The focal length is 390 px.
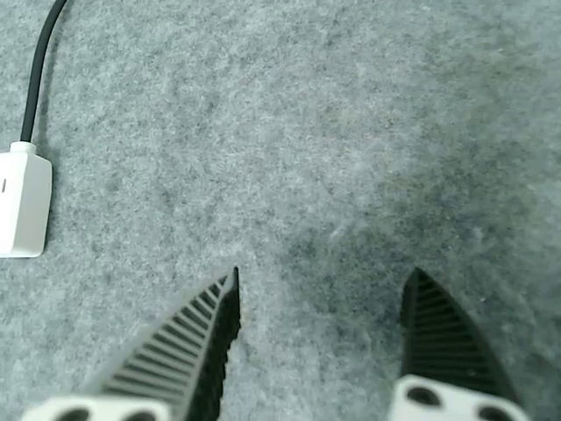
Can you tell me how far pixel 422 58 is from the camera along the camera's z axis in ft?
0.536

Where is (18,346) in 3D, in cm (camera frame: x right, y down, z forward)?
(-12.0, 6.2, 18.2)

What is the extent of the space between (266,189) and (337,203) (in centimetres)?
3.0

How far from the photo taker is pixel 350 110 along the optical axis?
16.6cm

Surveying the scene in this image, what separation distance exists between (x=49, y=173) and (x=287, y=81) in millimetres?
123

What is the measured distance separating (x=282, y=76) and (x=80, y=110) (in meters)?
0.106

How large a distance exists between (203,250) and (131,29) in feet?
0.407

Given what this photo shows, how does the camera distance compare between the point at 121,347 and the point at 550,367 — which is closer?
the point at 550,367

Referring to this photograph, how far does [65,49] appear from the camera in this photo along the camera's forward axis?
21.3 cm

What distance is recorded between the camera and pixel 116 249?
0.180 m

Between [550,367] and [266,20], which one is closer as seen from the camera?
[550,367]

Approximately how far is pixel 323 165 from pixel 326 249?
0.115ft

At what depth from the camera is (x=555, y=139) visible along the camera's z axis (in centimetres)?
14.4

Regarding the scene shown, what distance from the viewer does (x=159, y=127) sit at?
18.7 cm

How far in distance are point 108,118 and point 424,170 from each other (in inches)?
5.90

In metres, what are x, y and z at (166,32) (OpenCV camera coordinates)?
(-0.056, -0.090, 0.198)

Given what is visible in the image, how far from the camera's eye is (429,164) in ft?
0.503

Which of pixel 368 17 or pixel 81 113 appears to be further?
pixel 81 113

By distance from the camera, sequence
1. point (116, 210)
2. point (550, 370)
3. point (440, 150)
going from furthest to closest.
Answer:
point (116, 210), point (440, 150), point (550, 370)

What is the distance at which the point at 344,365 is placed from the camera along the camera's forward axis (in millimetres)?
146

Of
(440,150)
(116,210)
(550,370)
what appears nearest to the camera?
(550,370)

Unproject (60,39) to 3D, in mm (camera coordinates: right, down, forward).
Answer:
(-118, -94, 215)

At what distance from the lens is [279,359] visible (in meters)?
0.152
